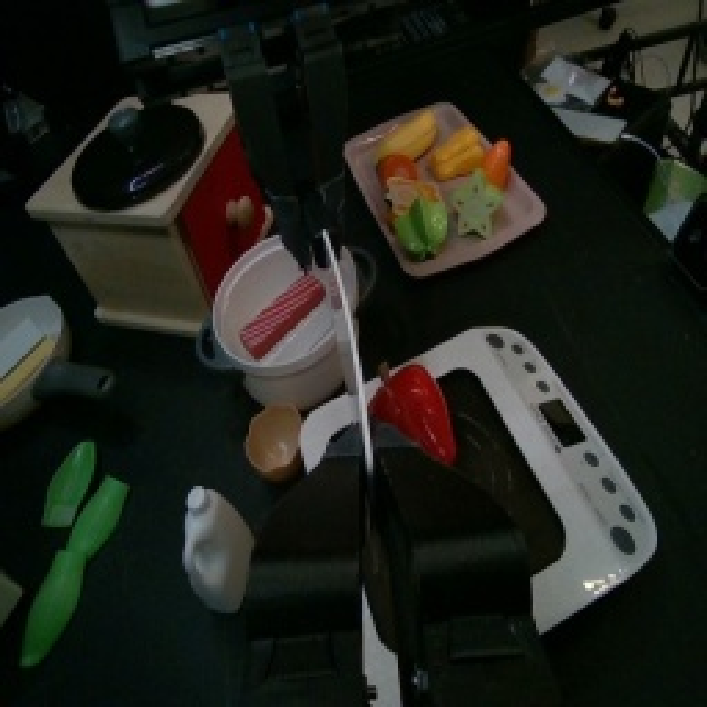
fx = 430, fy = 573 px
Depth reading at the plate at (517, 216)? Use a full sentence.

From the viewpoint of this photo, the plate at (517, 216) is 37.4cm away.

